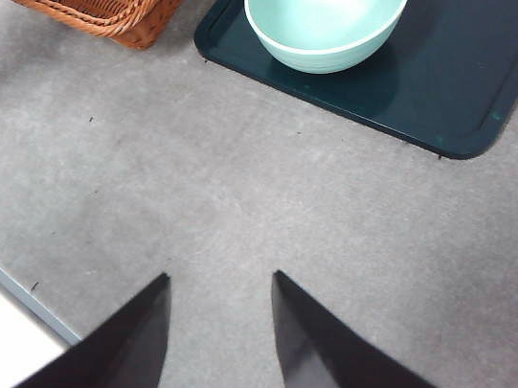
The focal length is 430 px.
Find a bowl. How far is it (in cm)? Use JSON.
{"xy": [323, 11], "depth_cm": 37.8}
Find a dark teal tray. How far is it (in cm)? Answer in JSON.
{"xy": [438, 88], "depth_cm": 32.7}
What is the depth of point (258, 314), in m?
0.301
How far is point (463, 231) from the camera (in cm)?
28.7
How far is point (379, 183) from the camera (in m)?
0.314
